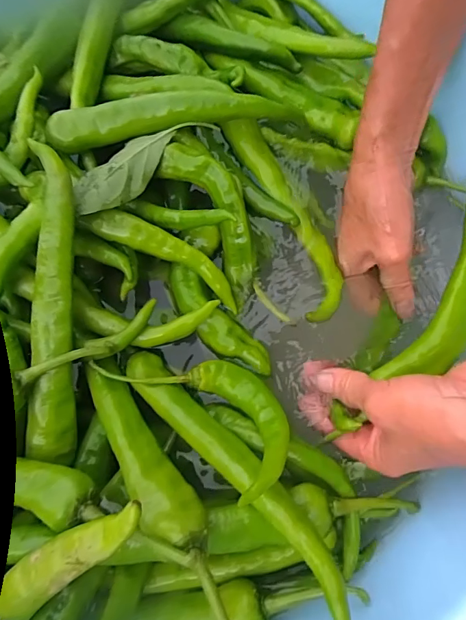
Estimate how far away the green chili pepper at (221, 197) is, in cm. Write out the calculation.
Edges: (167, 145), (252, 284)
Physical size: about 11.3 cm
Size in pixels = sqrt((252 - 167)^2 + (284 - 145)^2) = 163 px
Focal length: about 420 px
Depth = focal length * physical size / size in pixels = 420 * 11.3 / 163 = 29.1 cm
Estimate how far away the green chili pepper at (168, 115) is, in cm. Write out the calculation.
Edges: (47, 141), (284, 105)
Physical size: about 16.9 cm
Size in pixels = sqrt((284 - 47)^2 + (141 - 105)^2) = 240 px
Depth = focal length * physical size / size in pixels = 420 * 16.9 / 240 = 29.6 cm
